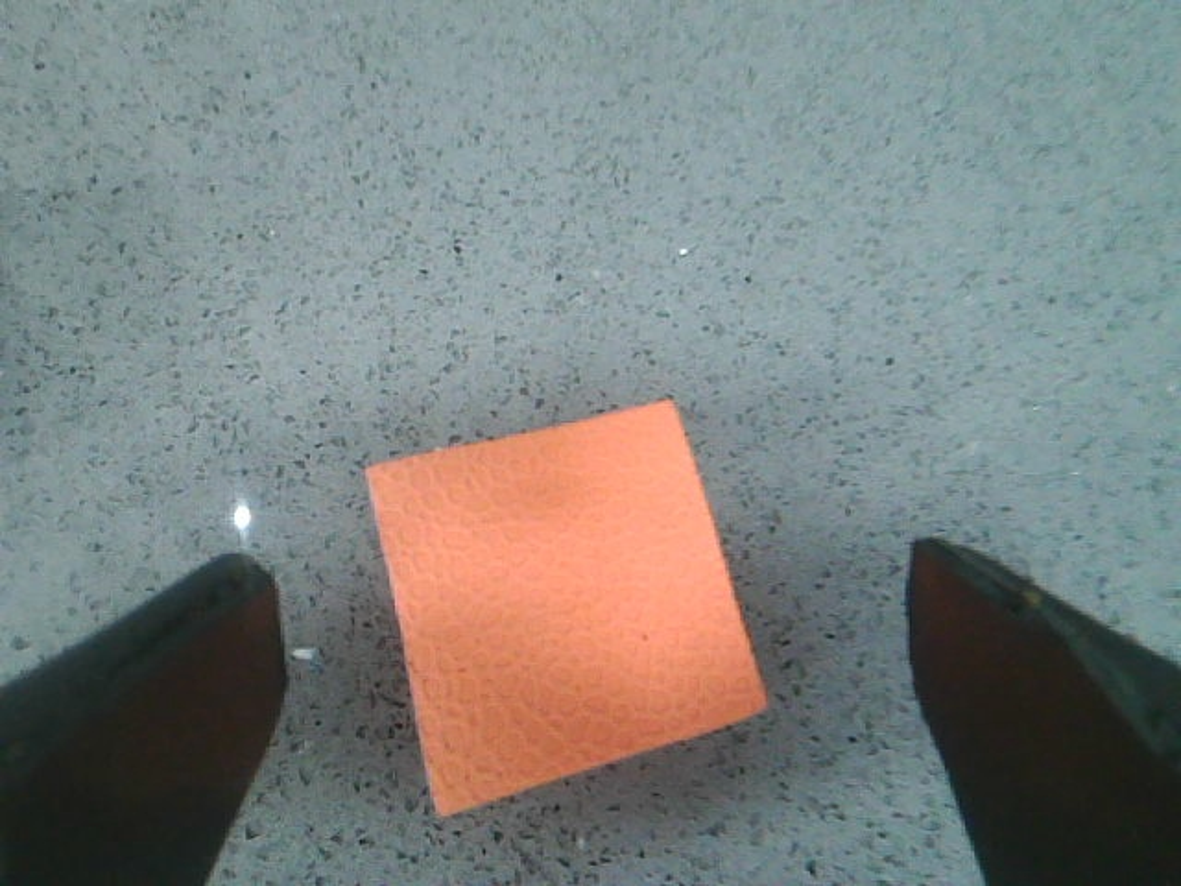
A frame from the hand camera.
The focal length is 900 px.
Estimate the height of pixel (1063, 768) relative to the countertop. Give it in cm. Approximately 14.4 cm
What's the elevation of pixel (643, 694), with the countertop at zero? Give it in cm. Approximately 6.1 cm
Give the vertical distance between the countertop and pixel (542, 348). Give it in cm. Approximately 0.0 cm
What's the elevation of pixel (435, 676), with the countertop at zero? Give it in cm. Approximately 6.1 cm
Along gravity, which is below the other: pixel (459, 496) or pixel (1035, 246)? Pixel (1035, 246)
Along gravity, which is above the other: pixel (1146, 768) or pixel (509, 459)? Pixel (1146, 768)
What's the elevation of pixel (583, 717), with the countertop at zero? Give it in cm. Approximately 6.1 cm
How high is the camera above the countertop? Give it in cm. Approximately 21.9 cm
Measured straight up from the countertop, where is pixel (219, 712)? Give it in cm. Approximately 12.5 cm
